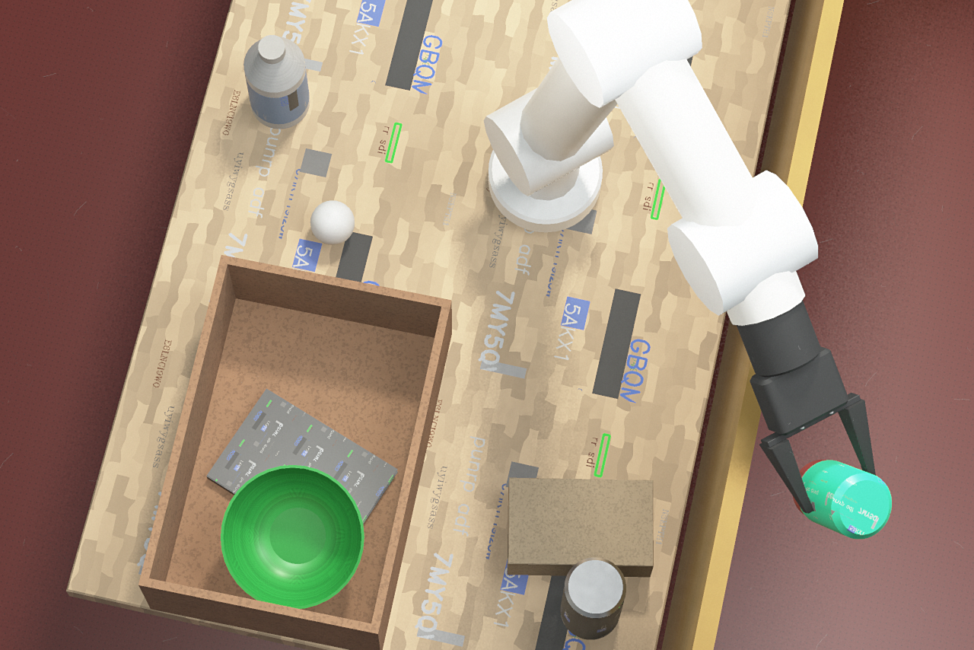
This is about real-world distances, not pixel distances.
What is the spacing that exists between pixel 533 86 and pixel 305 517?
58.8cm

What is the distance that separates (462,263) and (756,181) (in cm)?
58.8

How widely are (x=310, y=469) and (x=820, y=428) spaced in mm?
1016

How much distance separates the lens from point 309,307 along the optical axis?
304.4cm

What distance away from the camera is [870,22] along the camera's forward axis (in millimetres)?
3882

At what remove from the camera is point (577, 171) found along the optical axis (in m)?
3.052

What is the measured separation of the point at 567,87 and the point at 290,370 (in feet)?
1.882

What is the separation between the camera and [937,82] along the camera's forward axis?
12.642 ft

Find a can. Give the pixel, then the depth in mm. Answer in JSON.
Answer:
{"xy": [593, 598], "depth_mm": 2839}

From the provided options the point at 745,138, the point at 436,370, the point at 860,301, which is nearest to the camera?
the point at 436,370

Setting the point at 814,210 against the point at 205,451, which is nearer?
the point at 205,451

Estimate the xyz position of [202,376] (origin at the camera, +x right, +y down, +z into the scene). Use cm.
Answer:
(-31.2, 5.6, 293.2)

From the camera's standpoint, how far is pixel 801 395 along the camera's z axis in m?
2.611

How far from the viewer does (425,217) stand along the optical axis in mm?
3103

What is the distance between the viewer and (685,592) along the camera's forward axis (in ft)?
10.250

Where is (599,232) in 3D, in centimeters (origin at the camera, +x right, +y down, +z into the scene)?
(13.0, -10.7, 309.9)

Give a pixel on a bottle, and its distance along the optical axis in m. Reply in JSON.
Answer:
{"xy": [277, 82], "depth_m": 3.026}

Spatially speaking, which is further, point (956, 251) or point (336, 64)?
point (956, 251)

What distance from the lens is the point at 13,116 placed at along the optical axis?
382.2cm
